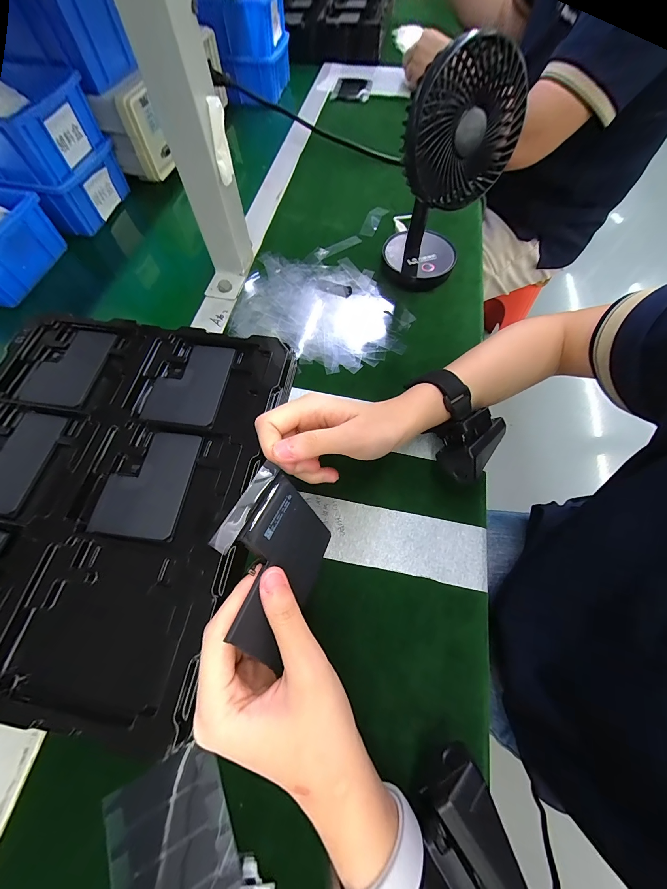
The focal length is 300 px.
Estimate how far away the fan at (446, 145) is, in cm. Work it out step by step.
Edges: (486, 31), (422, 290)
Real size ≈ 27.8 cm
Size in the image = sqrt((486 - 422)^2 + (290 - 31)^2) = 267 px
Distance = focal length * real size / size in the image = 300 * 27.8 / 267 = 31.2 cm
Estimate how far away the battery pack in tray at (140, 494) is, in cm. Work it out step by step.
Edges: (161, 432), (127, 537)
Real size ≈ 9.3 cm
Size in the image = sqrt((161 - 127)^2 + (537 - 432)^2) = 110 px
Distance = focal length * real size / size in the image = 300 * 9.3 / 110 = 25.4 cm
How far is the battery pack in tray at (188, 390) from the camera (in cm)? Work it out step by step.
Edges: (198, 345), (174, 425)
Real size ≈ 8.0 cm
Size in the image = sqrt((198 - 174)^2 + (425 - 345)^2) = 84 px
Distance = focal length * real size / size in the image = 300 * 8.0 / 84 = 28.6 cm
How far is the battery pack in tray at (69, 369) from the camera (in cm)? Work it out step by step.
Edges: (17, 397), (115, 335)
Real size ≈ 11.6 cm
Size in the image = sqrt((115 - 17)^2 + (397 - 335)^2) = 116 px
Distance = focal length * real size / size in the image = 300 * 11.6 / 116 = 30.0 cm
